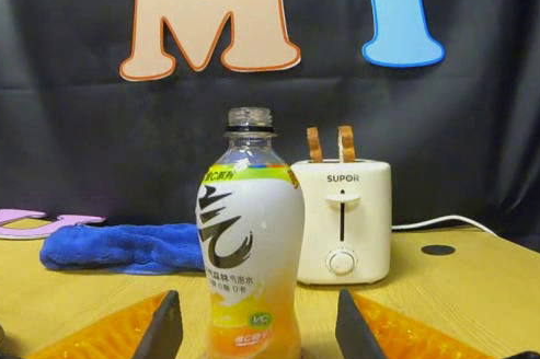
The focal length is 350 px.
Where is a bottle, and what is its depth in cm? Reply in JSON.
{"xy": [249, 209], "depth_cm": 17.9}
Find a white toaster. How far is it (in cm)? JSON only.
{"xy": [346, 187], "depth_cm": 41.5}
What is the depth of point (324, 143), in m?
0.775
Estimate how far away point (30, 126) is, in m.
0.835
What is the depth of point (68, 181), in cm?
84.5
